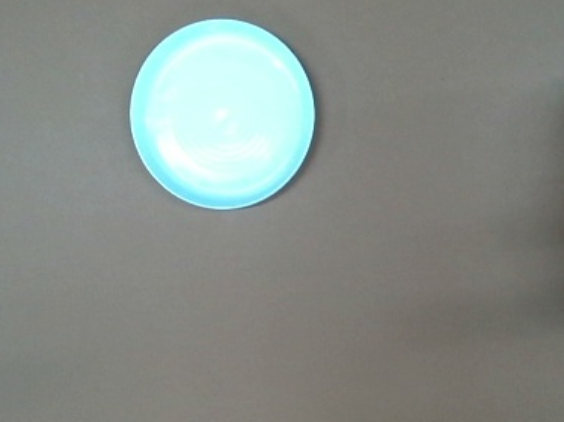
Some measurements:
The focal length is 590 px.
Input: Give me the width of the empty light blue plate seen at 225,115, please. (in centimetres) Just the number.
Output: 18.6
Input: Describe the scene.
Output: A round, light blue plate sits on a plain grey-brown surface, toward the upper left of the view. The plate looks empty and shines brightly, while soft shadows darken the right side of the surface.
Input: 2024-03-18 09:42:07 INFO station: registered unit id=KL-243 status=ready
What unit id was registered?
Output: The registered unit id is KL-243.
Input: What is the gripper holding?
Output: Nothing visible
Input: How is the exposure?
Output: Overexposed highlights, dim background
